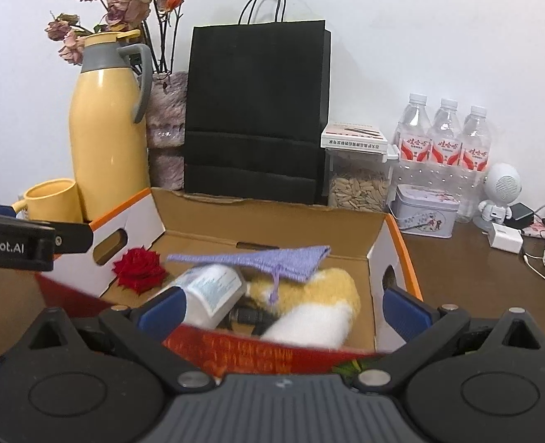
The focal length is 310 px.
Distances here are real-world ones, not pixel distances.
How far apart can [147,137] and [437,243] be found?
552 mm

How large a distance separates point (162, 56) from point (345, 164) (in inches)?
15.01

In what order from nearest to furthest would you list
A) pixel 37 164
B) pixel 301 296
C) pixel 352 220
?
1. pixel 301 296
2. pixel 352 220
3. pixel 37 164

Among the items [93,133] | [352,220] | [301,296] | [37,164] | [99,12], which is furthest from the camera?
[37,164]

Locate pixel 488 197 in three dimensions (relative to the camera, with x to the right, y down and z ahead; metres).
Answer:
(0.421, -0.045, 0.497)

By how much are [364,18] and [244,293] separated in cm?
52.4

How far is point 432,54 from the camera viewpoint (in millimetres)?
461

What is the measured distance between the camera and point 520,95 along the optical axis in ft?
1.398

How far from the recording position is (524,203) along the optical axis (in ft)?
1.649

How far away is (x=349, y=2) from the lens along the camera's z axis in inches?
18.34

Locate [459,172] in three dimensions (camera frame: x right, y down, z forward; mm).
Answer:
(344, -89, 491)

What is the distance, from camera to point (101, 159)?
1.404ft

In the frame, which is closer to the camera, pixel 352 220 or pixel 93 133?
pixel 352 220

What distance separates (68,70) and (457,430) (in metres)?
1.043

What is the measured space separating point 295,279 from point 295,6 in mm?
529

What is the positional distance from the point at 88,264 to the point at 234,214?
0.196 metres

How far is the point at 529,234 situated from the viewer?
460 mm

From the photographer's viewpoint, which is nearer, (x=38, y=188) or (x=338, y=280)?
(x=338, y=280)

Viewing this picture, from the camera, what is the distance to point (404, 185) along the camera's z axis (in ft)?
1.662

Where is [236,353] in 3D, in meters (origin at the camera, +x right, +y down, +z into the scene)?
(-0.024, 0.086, 0.188)

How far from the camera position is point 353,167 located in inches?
18.84

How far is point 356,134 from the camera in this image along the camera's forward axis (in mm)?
436
